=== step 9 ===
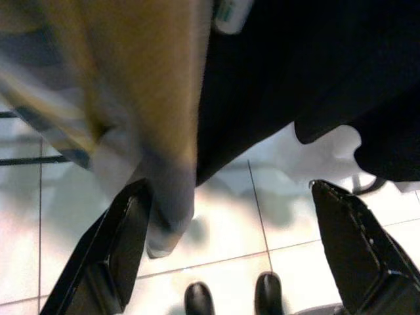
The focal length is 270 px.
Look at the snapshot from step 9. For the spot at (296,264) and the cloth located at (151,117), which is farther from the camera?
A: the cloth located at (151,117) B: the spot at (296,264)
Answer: B
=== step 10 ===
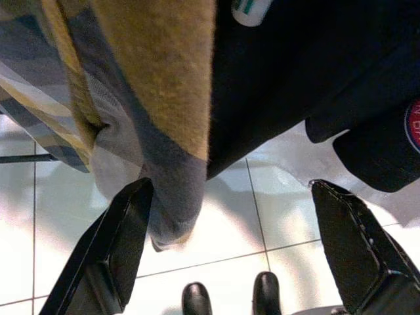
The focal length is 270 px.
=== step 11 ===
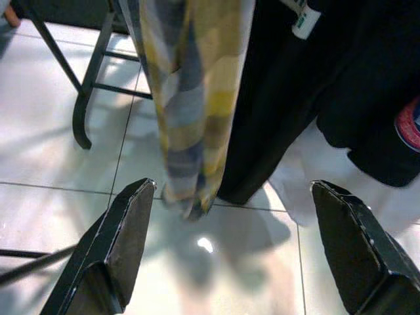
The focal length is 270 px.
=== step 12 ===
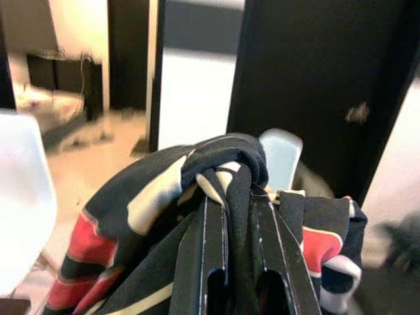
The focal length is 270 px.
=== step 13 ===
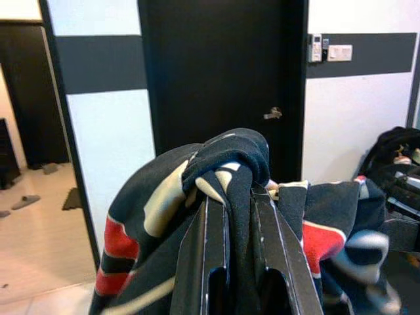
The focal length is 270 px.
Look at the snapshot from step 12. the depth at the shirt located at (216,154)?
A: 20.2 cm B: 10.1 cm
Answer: B
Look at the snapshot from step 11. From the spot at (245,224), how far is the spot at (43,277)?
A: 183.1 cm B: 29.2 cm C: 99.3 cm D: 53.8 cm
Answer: D
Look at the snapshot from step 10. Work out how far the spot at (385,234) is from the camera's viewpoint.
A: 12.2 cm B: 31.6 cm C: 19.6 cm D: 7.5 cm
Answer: D
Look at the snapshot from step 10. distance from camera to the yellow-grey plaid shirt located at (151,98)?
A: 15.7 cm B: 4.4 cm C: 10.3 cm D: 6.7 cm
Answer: D
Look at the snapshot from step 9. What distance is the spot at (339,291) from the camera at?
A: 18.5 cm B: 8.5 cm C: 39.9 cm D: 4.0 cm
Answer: B
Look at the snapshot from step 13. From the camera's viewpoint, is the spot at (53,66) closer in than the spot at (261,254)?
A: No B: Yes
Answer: A
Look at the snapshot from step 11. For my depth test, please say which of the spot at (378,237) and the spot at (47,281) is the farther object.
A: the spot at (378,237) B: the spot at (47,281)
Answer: B
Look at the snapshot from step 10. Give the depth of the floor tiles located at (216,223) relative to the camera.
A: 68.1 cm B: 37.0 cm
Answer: A
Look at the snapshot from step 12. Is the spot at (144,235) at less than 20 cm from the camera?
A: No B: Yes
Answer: B
